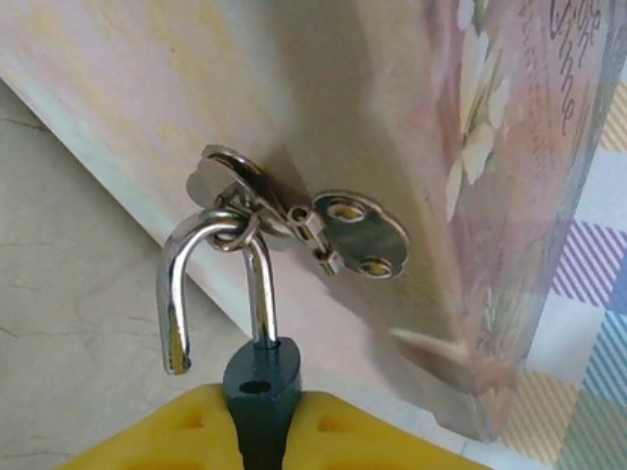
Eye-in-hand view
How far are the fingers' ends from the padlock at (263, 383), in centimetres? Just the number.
1.2
